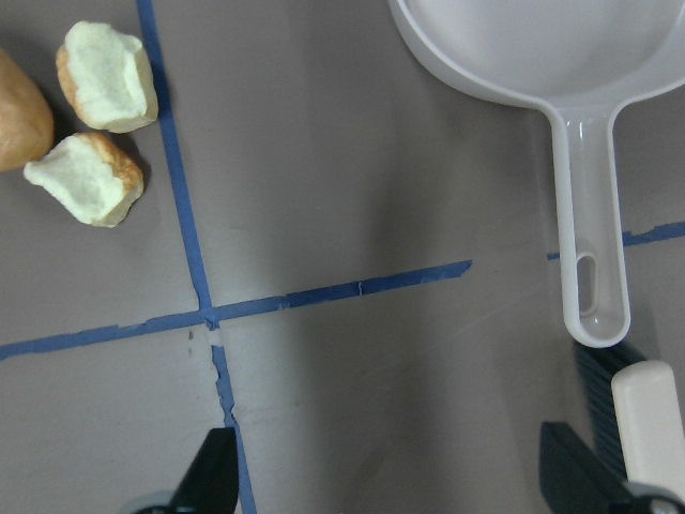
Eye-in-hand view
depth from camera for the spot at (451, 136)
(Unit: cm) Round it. 33 centimeters.
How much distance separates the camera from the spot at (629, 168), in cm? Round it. 34 centimeters.
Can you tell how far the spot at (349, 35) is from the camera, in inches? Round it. 13 inches.
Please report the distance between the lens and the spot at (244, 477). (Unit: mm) 359 millimeters.
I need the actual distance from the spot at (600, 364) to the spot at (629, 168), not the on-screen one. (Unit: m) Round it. 0.13 meters.
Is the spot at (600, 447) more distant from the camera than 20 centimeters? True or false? True.
